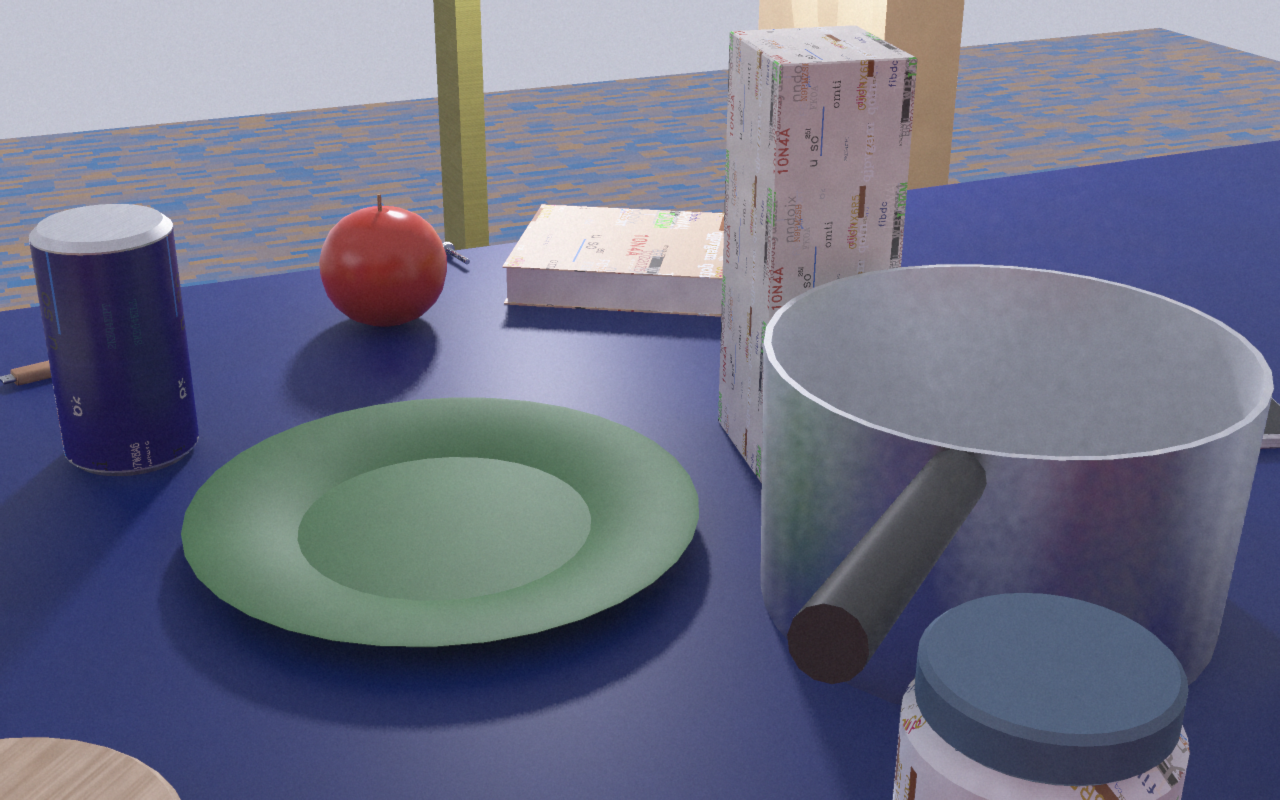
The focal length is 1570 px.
(1) Estimate the extra distance from the camera to the box at 805,186 compared with the surface at 812,676.
Solution: Roughly 30.4 cm.
(2) Is distance camera to the book at 619,261 smaller than 77 cm? (Y/N)
Solution: N.
(3) How far does the camera sit from the can at 115,337?
Solution: Roughly 74.4 cm.
(4) How far back from the lens is the surface at 79,776?
Solution: Roughly 54.4 cm.
(5) Which has the larger depth value, the surface at 394,104 or the plate at 440,521?
Solution: The surface at 394,104.
